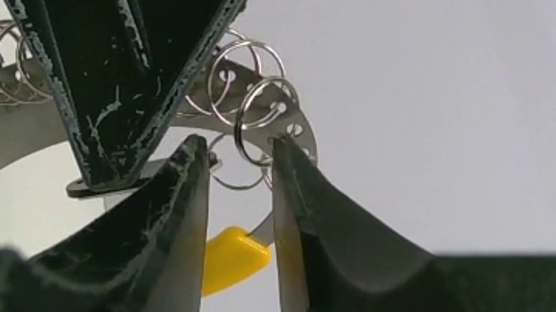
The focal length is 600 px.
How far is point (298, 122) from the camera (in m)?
0.159
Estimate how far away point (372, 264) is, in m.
0.071
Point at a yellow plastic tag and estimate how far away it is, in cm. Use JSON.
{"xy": [227, 261], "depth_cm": 18.0}
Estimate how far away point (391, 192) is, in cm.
69.3
